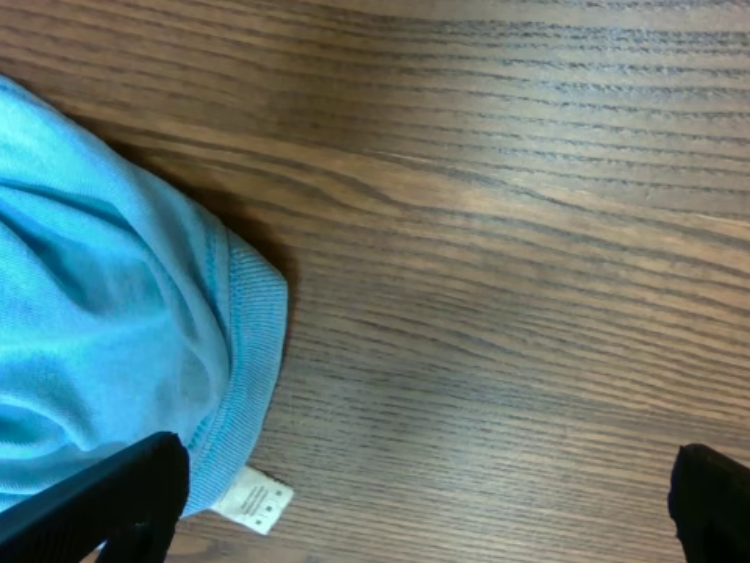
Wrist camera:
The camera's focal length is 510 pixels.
Q1. How big is the sideways gap from the hand to the light blue garment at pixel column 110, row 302, and which way? (in centimetres) Roughly is fine. Leave out the unit. Count right as positive.
A1. -10

Q2. In this picture, how far from the camera is the light blue garment? (in centimetres) Roughly is fine. Leave out the unit.
A2. 16

